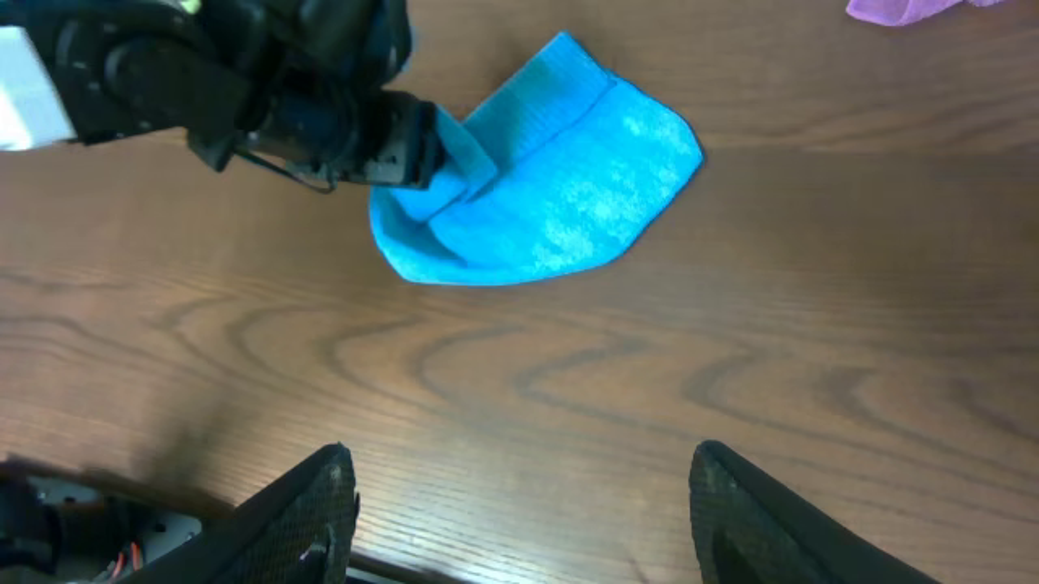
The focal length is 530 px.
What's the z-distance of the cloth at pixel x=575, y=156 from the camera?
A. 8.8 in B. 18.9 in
B. 18.9 in
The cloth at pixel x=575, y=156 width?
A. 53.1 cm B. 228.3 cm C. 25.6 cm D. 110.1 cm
C. 25.6 cm
